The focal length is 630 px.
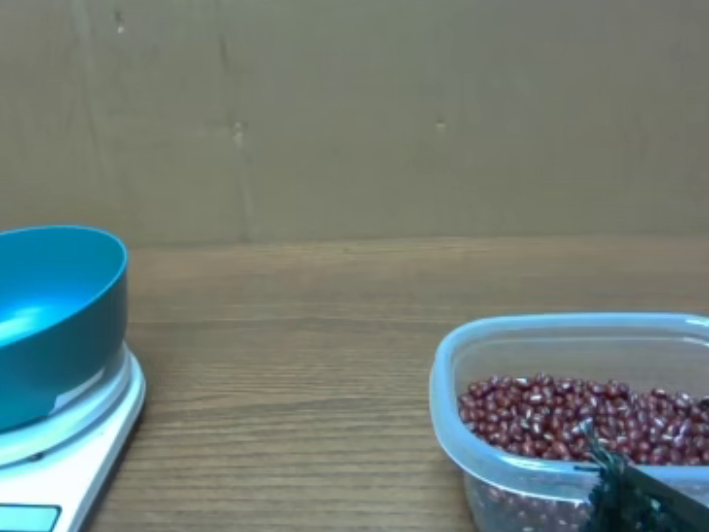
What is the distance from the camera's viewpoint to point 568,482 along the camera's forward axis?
0.248 m

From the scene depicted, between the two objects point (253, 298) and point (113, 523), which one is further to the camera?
point (253, 298)

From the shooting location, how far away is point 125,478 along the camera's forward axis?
0.349 m

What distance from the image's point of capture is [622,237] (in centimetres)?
60.5

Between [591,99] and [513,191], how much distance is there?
0.101 meters

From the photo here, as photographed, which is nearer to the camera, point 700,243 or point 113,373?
point 113,373

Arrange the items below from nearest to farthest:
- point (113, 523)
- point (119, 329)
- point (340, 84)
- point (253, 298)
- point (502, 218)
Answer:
point (113, 523) → point (119, 329) → point (253, 298) → point (340, 84) → point (502, 218)

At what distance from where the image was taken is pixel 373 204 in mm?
619

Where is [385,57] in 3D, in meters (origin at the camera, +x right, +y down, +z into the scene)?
(0.026, -0.184, 0.561)

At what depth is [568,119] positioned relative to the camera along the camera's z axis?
57.4cm

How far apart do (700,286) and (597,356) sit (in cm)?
22.3

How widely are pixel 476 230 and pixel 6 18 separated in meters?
0.492

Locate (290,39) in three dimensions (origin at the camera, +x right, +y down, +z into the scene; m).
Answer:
(-0.058, -0.202, 0.560)

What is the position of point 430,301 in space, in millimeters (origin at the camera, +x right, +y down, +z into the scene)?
(59, 29, 514)

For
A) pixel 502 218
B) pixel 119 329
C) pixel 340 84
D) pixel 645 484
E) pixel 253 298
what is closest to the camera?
pixel 645 484

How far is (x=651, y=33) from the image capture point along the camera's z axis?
54.0 centimetres

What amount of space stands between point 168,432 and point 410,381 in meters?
0.159

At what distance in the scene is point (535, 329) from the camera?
34.0 cm

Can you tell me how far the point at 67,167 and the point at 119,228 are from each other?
81 millimetres

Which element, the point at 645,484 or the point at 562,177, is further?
the point at 562,177

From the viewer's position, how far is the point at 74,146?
2.016 feet

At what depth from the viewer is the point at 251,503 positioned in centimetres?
33.0

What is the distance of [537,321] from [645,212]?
32.2 cm
